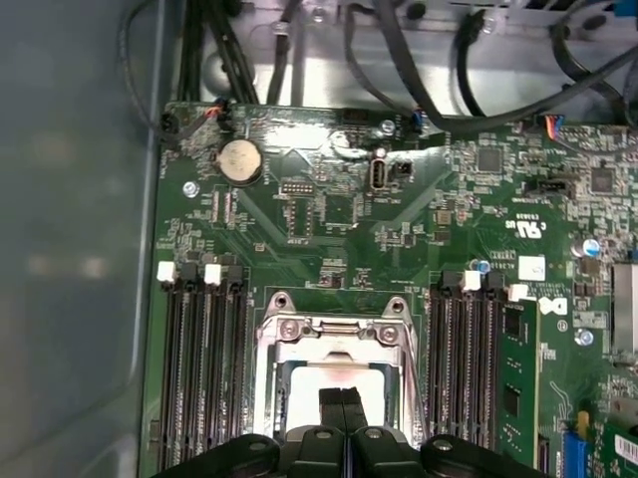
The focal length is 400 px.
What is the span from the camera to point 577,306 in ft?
0.63

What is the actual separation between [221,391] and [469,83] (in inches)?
7.77

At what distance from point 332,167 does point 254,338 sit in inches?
3.55

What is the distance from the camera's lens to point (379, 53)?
21.2 centimetres

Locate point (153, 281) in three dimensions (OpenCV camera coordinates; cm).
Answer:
(-7.8, 1.8, 18.8)

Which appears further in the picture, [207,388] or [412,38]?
[412,38]

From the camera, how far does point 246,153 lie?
187 mm

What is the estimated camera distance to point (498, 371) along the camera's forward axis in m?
0.18

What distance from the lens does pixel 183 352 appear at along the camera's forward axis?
185mm

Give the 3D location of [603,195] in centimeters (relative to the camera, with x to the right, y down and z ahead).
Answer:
(14.4, -2.4, 19.7)

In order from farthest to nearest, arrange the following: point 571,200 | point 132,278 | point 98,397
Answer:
point 571,200, point 132,278, point 98,397

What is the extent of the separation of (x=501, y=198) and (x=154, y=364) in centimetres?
18.6

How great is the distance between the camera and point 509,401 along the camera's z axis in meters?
0.17

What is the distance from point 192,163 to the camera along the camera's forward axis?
0.19 meters

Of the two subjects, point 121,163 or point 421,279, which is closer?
point 121,163

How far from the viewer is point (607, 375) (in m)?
0.19

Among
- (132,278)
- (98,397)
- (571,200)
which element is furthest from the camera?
(571,200)

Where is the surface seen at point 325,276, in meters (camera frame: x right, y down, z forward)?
(0.004, 0.016, 0.191)

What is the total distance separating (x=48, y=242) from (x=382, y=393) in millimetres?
144

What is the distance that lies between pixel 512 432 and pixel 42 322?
0.18 m

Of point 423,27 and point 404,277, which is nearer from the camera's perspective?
point 404,277

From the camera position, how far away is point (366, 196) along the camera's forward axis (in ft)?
0.64

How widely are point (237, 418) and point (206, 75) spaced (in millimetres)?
177
